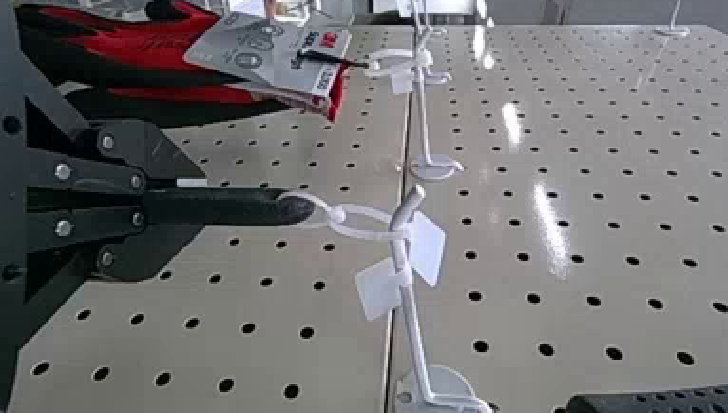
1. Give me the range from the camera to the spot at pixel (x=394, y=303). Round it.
Roughly 13 cm.
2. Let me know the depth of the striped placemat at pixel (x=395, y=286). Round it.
Striped placemat not visible.
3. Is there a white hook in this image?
Yes.
